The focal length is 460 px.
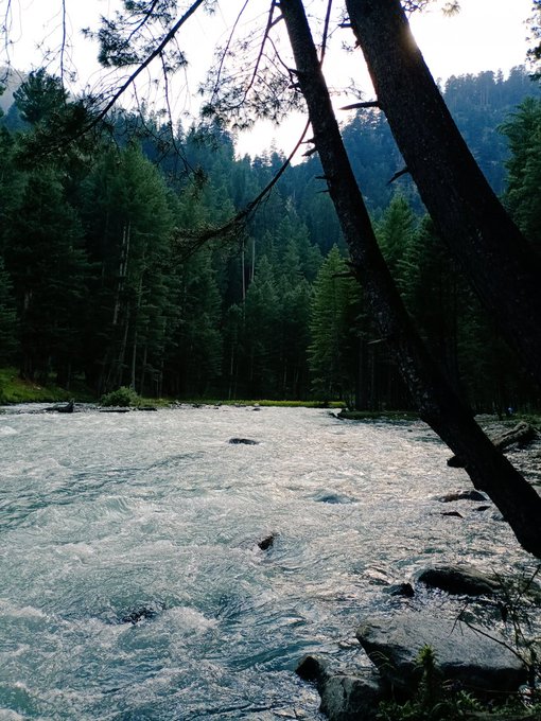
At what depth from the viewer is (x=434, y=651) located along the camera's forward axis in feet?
9.60

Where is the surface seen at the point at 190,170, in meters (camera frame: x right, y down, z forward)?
(-0.95, -2.26, 5.48)

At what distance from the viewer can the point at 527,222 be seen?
23953 mm

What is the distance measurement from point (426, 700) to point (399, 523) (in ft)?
14.7

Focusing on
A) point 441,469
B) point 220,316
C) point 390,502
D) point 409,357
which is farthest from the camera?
point 220,316

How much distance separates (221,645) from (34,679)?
1.29 meters

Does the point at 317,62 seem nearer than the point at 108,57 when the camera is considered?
Yes

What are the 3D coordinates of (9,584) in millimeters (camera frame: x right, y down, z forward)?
(-2504, 2148, 4434)

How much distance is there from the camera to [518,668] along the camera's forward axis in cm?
279

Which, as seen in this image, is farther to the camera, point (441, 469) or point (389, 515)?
point (441, 469)

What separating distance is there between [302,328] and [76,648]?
61374 millimetres

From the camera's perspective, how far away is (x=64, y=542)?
5.57m

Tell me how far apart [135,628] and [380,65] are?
173 inches

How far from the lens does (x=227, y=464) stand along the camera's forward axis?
10562 millimetres

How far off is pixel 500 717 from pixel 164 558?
3845 millimetres

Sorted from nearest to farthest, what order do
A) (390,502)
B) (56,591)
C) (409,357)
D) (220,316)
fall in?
(409,357)
(56,591)
(390,502)
(220,316)

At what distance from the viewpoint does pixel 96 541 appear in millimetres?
5629

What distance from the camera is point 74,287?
38219mm

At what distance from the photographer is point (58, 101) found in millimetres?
4750

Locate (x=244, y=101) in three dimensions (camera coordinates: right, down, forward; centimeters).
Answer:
(-30, -297, 530)

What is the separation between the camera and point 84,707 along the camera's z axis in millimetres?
2840

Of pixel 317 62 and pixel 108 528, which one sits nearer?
pixel 317 62

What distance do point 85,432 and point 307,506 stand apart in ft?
34.6
